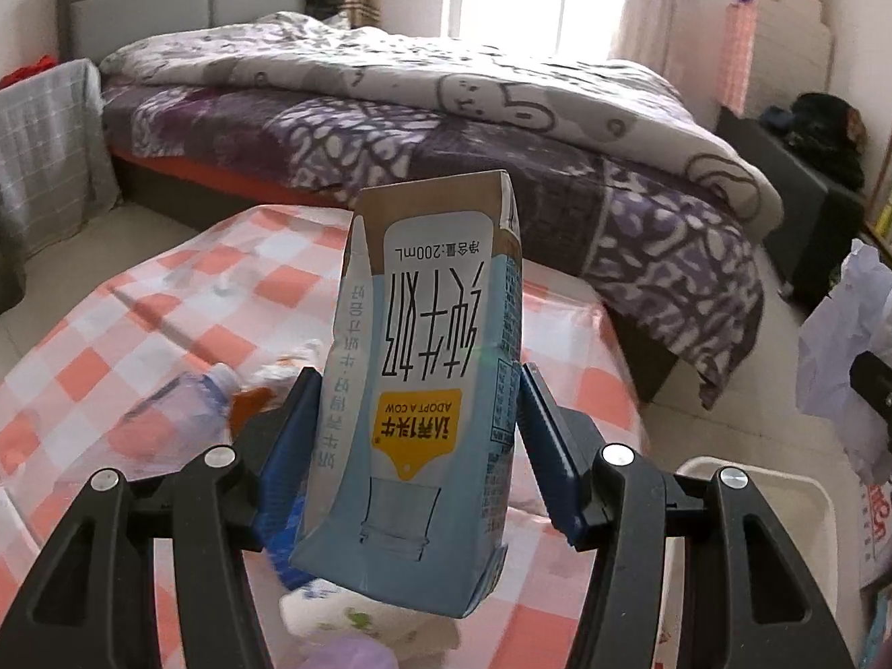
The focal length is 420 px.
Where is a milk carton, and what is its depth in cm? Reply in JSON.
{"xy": [428, 367], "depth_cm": 9.6}
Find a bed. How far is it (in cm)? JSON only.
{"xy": [428, 111], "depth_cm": 66.4}
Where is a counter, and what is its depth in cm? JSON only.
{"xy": [91, 367], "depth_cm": 30.3}
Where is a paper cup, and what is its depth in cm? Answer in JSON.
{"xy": [361, 623], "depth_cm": 14.5}
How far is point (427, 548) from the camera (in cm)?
7.4
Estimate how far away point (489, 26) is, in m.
2.217
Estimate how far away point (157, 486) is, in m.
0.064
